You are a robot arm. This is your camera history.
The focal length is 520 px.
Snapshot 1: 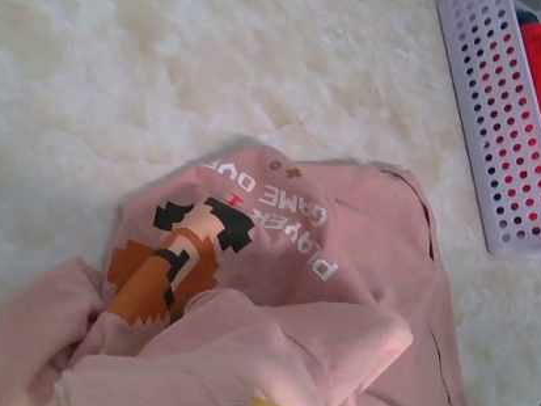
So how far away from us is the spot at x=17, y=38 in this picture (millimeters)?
roughly 293 mm
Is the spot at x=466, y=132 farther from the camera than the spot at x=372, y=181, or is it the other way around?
the spot at x=466, y=132
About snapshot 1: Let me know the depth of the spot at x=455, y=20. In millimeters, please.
roughly 629 mm
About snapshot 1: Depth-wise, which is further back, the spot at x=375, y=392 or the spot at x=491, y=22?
the spot at x=491, y=22
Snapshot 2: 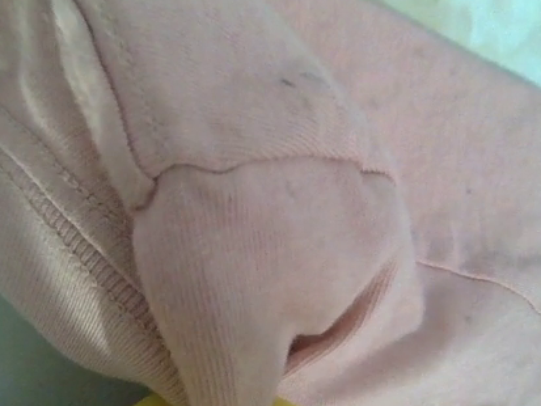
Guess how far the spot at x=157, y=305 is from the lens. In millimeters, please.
roughly 74 mm
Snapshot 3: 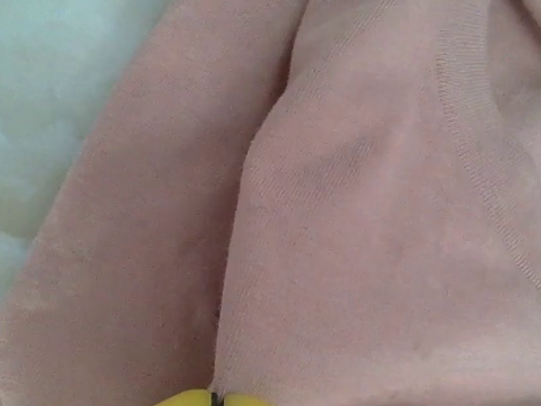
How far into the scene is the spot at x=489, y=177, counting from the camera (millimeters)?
roughly 159 mm
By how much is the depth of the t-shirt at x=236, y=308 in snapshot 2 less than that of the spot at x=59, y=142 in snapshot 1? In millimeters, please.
216 mm
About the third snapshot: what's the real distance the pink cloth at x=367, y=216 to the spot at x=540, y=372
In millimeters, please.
roughly 81 mm
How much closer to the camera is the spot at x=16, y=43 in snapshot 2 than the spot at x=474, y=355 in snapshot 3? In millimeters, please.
68 mm
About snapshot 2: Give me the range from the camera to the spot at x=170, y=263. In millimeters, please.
roughly 74 mm
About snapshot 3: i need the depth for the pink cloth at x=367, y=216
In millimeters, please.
roughly 139 mm
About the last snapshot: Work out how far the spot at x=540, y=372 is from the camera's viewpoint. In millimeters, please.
roughly 166 mm
